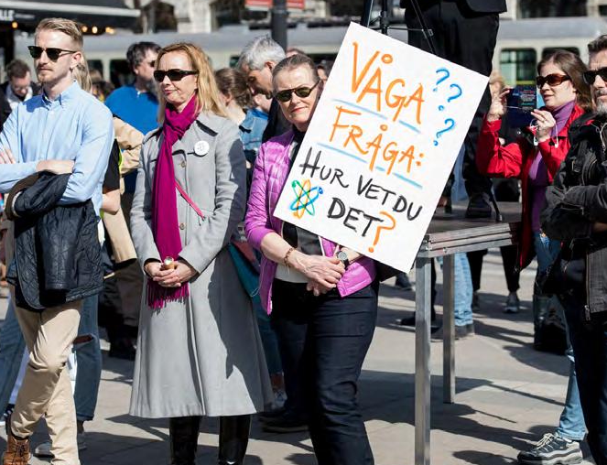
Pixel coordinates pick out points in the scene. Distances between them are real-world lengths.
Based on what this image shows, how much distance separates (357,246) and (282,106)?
83cm

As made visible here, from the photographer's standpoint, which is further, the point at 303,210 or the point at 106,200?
the point at 106,200

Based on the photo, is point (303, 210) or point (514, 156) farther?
point (514, 156)

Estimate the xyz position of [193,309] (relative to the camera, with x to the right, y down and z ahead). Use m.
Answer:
(-0.46, 0.33, 9.97)

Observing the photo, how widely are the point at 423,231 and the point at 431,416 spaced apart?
428cm

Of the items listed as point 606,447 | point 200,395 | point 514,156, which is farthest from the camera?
point 514,156

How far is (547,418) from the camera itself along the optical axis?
13.1 m

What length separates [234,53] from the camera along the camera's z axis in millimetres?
47502

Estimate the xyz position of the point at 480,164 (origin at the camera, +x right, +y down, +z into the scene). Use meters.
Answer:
(0.86, -0.33, 11.58)

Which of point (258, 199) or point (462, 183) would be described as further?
point (462, 183)

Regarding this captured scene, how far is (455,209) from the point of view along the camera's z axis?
13.4 m

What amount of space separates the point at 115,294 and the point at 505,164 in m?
5.87

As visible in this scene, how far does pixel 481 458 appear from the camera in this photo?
11600 mm

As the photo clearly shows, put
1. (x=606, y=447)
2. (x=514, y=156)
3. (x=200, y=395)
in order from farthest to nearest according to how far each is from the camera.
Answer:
(x=514, y=156) > (x=200, y=395) > (x=606, y=447)

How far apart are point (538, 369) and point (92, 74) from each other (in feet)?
25.4

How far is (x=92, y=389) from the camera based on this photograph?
39.4 ft

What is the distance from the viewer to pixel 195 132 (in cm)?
1013

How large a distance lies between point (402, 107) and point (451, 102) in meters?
0.19

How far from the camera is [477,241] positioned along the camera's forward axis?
10.6 metres

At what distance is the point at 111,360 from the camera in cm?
1674

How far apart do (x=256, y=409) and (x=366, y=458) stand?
3.20ft

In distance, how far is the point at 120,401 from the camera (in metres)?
14.2

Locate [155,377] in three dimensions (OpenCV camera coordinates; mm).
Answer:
(-630, 616, 10073)
